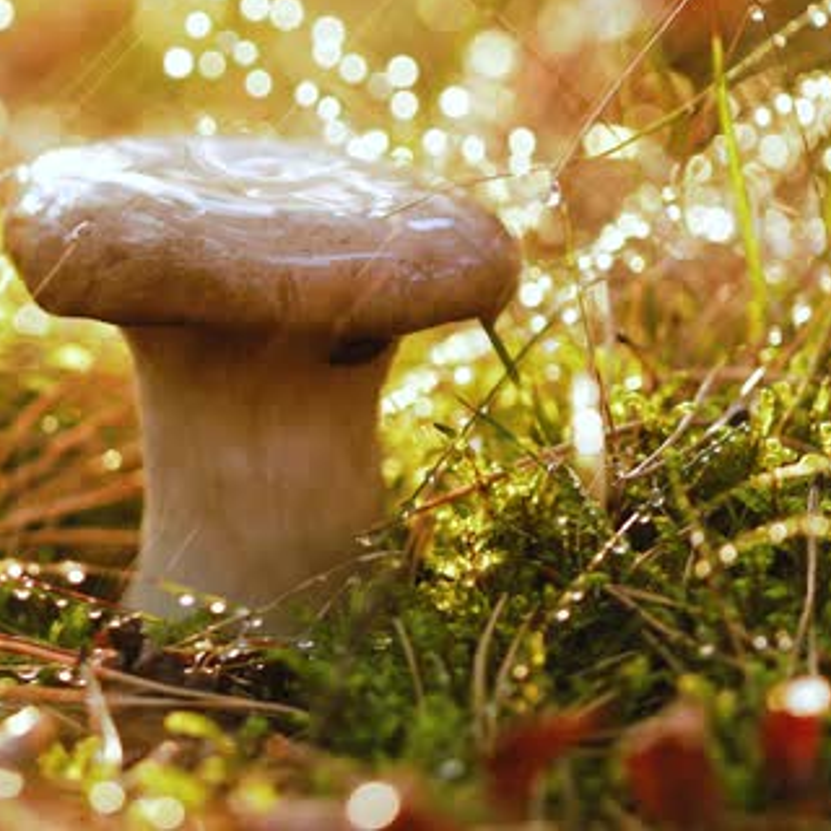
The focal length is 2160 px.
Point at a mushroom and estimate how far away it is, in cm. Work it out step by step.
Location: (250, 336)
Edge pixels: (214, 138), (302, 601)
Size in the image = sqrt((302 - 214)**2 + (601 - 138)**2) = 471 px
True size ~ 6.8 cm
Distance = focal length * true size / size in the image = 2160 * 6.8 / 471 = 31.2 cm
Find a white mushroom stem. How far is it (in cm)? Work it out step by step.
Location: (253, 466)
Edge pixels: (245, 603), (260, 336)
Size in the image = sqrt((260 - 245)**2 + (603 - 336)**2) = 267 px
True size ~ 4.1 cm
Distance = focal length * true size / size in the image = 2160 * 4.1 / 267 = 33.2 cm
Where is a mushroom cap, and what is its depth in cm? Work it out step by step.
Location: (253, 237)
Edge pixels: (9, 216), (518, 263)
Size in the image = sqrt((518 - 9)**2 + (263 - 216)**2) = 511 px
True size ~ 7.0 cm
Distance = focal length * true size / size in the image = 2160 * 7.0 / 511 = 29.6 cm
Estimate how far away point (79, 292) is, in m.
0.299
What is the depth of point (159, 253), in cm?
29.3
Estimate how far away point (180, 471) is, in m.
0.332
